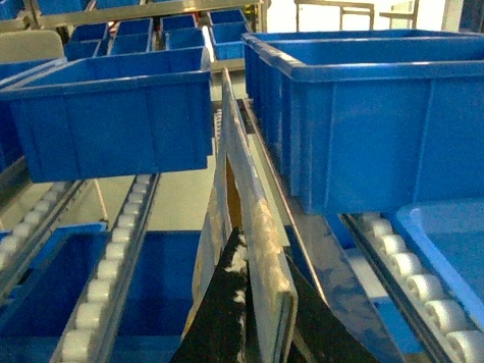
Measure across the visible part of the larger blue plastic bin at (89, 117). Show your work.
Real size ≈ 31.3 cm
Edges: (17, 124), (210, 107)
Size in pixels = sqrt((210 - 17)^2 + (124 - 107)^2) = 194 px
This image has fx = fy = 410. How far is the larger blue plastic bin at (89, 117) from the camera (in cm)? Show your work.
Distance = focal length * real size / size in pixels = 410 * 31.3 / 194 = 66.1 cm
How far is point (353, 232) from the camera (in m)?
0.521
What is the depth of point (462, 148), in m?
0.445
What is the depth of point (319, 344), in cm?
6.4
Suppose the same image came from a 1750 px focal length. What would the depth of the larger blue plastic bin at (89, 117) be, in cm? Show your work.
Distance = focal length * real size / size in pixels = 1750 * 31.3 / 194 = 282.3 cm
